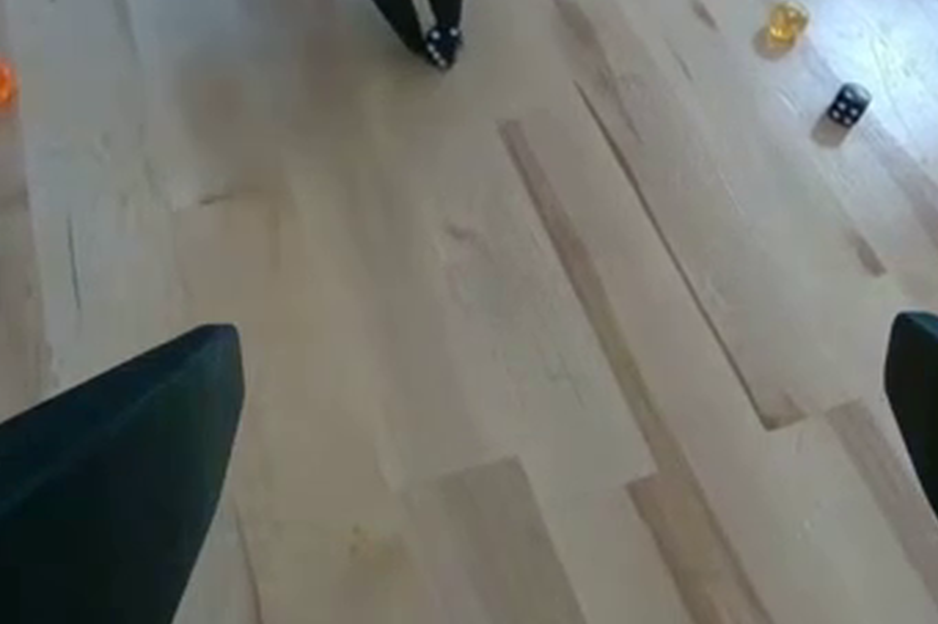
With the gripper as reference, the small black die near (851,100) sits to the right.
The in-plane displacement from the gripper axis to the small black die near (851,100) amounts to 14.7 cm right and 3.6 cm down.
